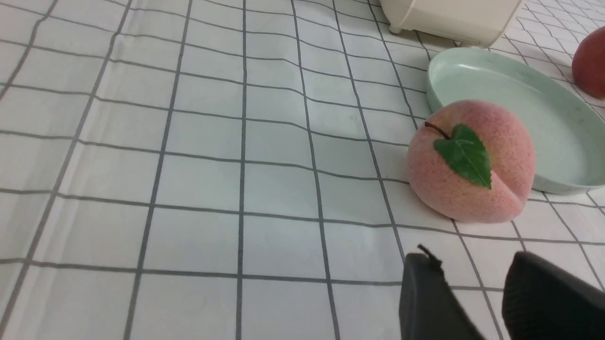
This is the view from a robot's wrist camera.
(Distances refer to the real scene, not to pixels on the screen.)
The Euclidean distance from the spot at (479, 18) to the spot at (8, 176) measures 16.4 inches.
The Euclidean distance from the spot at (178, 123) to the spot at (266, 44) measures 5.3 inches.
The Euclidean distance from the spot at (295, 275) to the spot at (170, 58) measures 7.9 inches.
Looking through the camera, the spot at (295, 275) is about 8.8 inches away.
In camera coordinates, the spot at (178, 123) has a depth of 11.1 inches.
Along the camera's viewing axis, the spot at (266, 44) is 14.9 inches out.
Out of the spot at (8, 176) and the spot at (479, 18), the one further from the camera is the spot at (479, 18).
